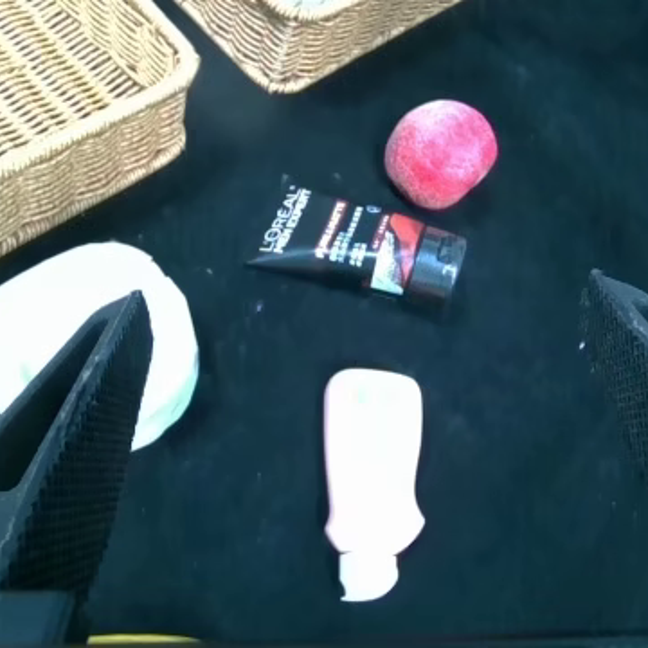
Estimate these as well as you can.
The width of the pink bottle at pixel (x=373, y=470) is 0.047 metres.
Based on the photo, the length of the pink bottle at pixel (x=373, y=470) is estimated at 0.114 metres.
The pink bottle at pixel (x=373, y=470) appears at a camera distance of 0.296 metres.
